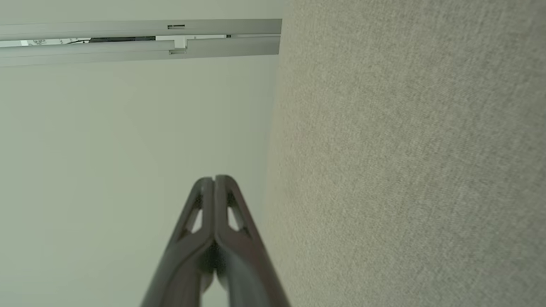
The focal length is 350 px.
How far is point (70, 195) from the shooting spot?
815 millimetres

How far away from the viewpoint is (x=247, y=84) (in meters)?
0.793

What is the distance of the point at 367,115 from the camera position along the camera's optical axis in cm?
24.1

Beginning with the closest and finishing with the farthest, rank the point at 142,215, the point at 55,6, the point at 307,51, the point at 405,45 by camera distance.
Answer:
the point at 405,45, the point at 307,51, the point at 55,6, the point at 142,215

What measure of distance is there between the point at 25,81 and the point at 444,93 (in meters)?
0.771

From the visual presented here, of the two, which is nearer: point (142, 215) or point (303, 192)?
point (303, 192)

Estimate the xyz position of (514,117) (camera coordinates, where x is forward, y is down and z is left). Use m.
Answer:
(0.152, -0.014, -0.091)

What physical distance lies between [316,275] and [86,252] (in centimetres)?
83.4

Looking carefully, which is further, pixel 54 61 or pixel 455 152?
pixel 54 61

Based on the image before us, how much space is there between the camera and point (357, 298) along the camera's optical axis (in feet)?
0.877

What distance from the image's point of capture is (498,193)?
0.161 metres

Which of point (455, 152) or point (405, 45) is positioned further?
point (405, 45)

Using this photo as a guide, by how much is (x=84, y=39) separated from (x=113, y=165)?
0.304 m

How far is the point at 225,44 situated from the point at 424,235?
62.4 centimetres

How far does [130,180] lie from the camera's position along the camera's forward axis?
838mm

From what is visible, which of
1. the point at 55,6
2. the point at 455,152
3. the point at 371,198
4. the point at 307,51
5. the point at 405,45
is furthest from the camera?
the point at 55,6

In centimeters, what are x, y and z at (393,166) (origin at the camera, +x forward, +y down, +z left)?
(22.0, 0.8, -6.8)

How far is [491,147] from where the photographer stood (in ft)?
0.532

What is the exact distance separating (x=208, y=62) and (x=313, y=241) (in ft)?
1.724

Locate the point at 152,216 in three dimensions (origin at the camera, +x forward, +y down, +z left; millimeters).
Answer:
(911, 173, 325)

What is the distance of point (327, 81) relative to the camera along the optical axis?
0.292 m

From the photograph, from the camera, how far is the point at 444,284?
0.191 metres

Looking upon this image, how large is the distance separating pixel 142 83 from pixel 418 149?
2.146ft
